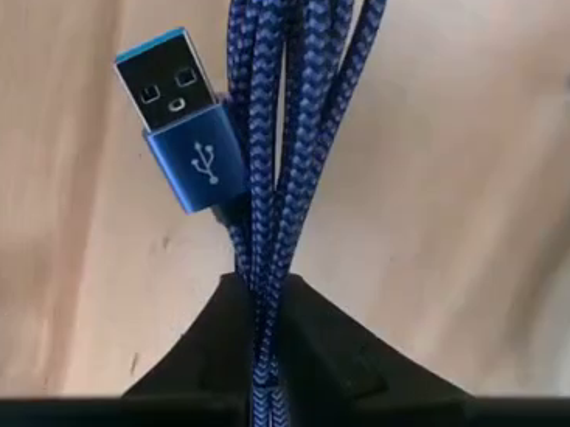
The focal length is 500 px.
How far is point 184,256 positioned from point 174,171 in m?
0.039

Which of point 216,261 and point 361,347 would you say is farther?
point 216,261

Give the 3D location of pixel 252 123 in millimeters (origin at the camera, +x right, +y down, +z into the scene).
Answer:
(-6, -16, 91)

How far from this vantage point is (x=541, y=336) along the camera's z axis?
0.435 feet

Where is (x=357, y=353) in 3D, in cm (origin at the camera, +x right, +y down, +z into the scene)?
(1.0, 2.0, 7.2)

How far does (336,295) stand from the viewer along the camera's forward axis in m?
0.131

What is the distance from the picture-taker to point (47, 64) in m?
0.103

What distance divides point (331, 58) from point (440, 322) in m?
0.078

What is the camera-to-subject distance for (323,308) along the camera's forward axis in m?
0.089

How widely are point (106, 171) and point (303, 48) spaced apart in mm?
55

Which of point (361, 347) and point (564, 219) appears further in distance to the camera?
point (564, 219)

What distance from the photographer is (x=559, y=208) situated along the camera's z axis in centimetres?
12.1

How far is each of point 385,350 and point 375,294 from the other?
58 millimetres

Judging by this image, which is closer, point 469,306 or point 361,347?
point 361,347

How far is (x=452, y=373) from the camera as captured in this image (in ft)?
0.468

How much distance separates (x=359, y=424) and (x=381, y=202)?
6.9 centimetres

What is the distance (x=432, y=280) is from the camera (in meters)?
0.130

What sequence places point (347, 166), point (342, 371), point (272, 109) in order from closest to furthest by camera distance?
point (342, 371) < point (272, 109) < point (347, 166)

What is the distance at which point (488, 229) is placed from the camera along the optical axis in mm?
124

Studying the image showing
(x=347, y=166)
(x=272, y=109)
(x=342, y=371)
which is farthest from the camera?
(x=347, y=166)

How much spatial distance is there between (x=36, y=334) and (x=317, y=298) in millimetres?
88

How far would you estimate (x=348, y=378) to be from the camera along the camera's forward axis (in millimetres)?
65

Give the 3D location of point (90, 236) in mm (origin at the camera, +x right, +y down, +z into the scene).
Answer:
(-49, 6, 122)
